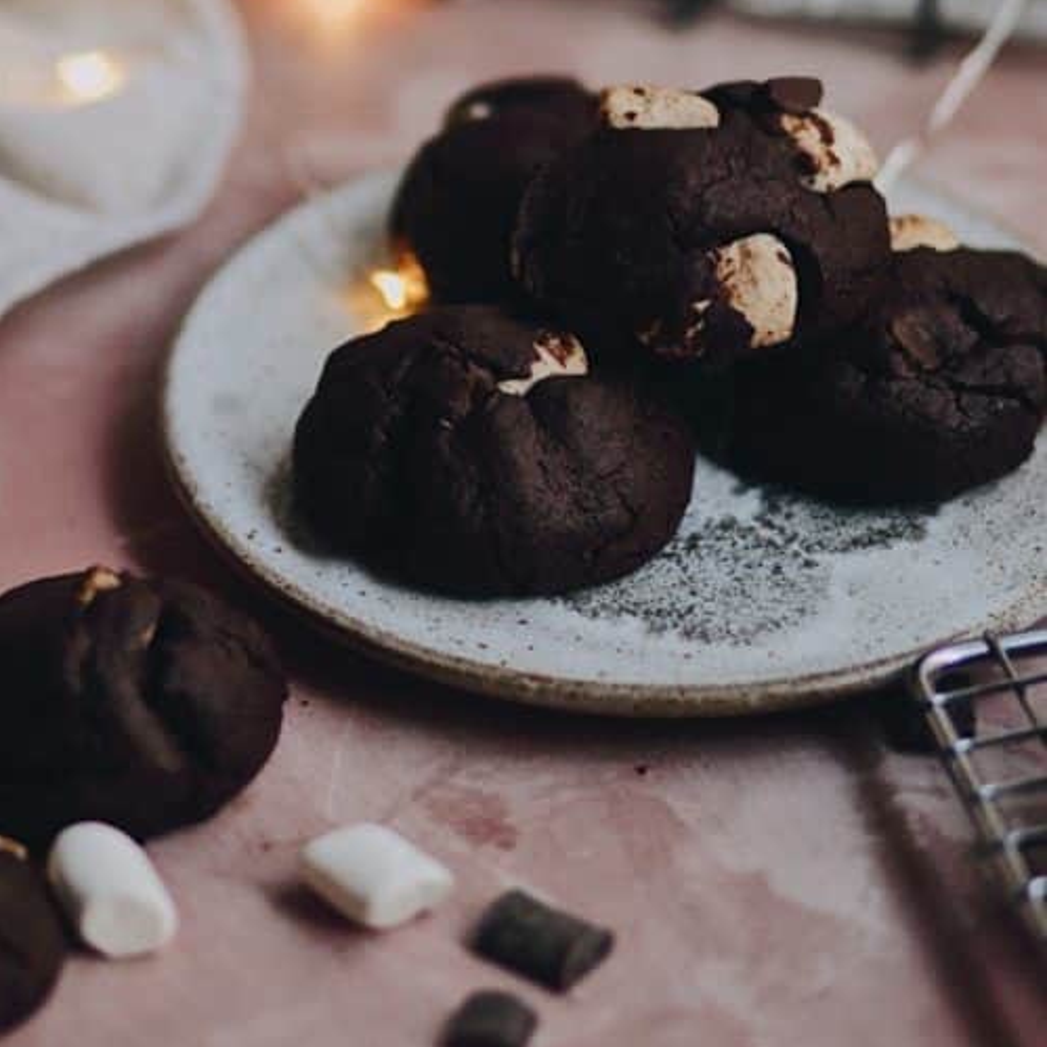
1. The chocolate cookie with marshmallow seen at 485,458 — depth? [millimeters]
708 mm
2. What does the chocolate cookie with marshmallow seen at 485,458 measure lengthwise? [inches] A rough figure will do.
2 in
